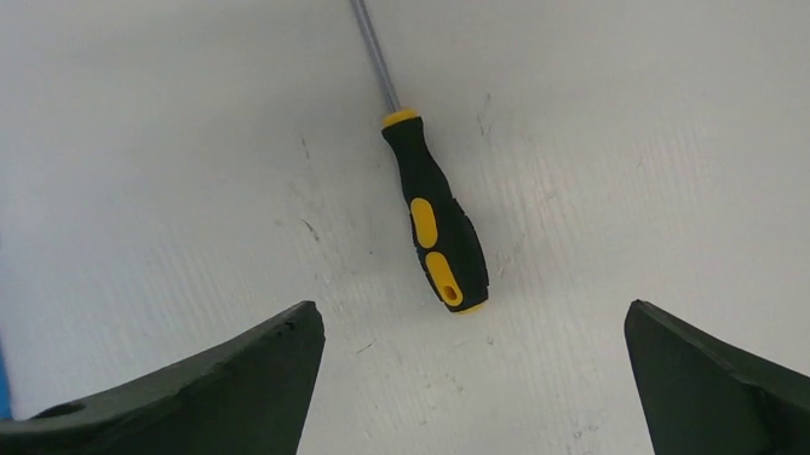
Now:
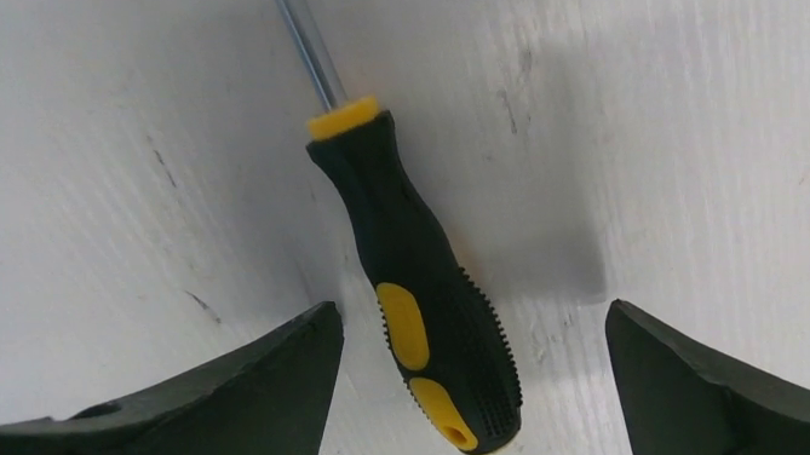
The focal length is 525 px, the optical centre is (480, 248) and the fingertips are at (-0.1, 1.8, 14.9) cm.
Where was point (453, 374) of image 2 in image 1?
[451, 250]
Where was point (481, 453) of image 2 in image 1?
[464, 309]
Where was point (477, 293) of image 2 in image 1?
[463, 213]
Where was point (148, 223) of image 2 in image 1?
[287, 179]
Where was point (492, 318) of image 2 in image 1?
[471, 227]
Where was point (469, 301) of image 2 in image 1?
[459, 215]
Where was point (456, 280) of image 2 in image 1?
[452, 204]
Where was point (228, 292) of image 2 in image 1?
[327, 221]
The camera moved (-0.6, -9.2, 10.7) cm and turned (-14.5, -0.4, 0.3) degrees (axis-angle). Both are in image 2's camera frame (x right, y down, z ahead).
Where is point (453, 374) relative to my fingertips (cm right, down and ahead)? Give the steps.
Match in image 1: (451, 250)
Lens distortion: small
With the camera's turn undone = (451, 250) rotated by (14.5, 0.4, -0.3) degrees = (453, 115)
Disparity in y = 115 − 374 = -259 px
Pixels from centre = 115 − 248 = -133 px
Depth = (focal length × move down − pixels from centre × move ahead) / disparity = (525 × (-9.2) − (-133) × 10.7) / (-259) = (-4830 − (-1423.1)) / (-259) = -3406.9 / (-259) = 13.2 cm
Right of the camera = (x − centre x) × depth / focal length = (453 − 480) × 13.2 / 525 = -0.7 cm
Down from the camera = (y − centre y) × depth / focal length = (374 − 248) × 13.2 / 525 = 3.2 cm
Offset = (right, down, depth) − fingertips = (-0.7, 3.2, 13.2) − (-0.1, 1.8, 14.9) = (-0.6, 1.4, -1.7) cm
Between the fingers? yes
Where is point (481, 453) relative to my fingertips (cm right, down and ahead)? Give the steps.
Match in image 1: (464, 309)
Lens distortion: small
With the camera's turn undone = (464, 309) rotated by (14.5, 0.4, -0.3) degrees = (468, 175)
Disparity in y = 175 − 453 = -278 px
Pixels from centre = 175 − 248 = -73 px
Depth = (focal length × move down − pixels from centre × move ahead) / disparity = (525 × (-9.2) − (-73) × 10.7) / (-278) = (-4830 − (-781.1)) / (-278) = -4048.9 / (-278) = 14.6 cm
Right of the camera = (x − centre x) × depth / focal length = (481 − 480) × 14.6 / 525 = 0.0 cm
Down from the camera = (y − centre y) × depth / focal length = (453 − 248) × 14.6 / 525 = 5.7 cm
Offset = (right, down, depth) − fingertips = (0.0, 5.7, 14.6) − (-0.1, 1.8, 14.9) = (0.1, 3.9, -0.3) cm
Between the fingers? no
